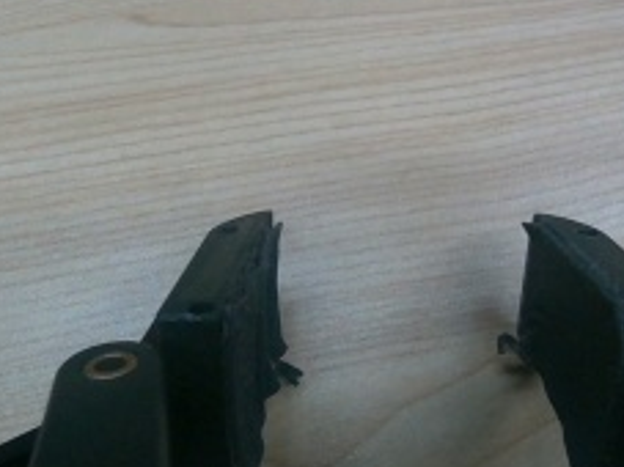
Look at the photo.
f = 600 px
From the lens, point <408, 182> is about 5 inches away.
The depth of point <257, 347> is 3 inches.
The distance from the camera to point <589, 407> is 3 inches.
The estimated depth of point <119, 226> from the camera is 5 inches.
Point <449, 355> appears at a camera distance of 4 inches.
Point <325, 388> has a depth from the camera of 4 inches.
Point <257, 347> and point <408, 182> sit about 2 inches from each other.
